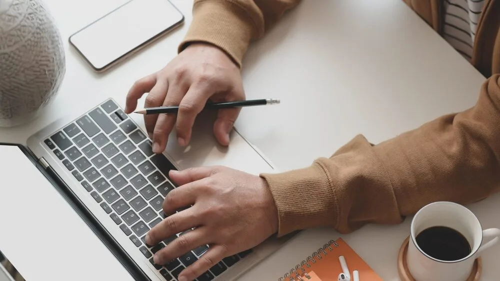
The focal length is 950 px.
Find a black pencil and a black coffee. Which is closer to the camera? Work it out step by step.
Black pencil: at (210, 106), depth ≈ 120.6 cm
Black coffee: at (443, 243), depth ≈ 105.5 cm
Compare the depths: 105.5 < 120.6
Closer: black coffee
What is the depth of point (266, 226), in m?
1.109
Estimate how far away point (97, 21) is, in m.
1.294
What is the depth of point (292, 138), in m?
1.198
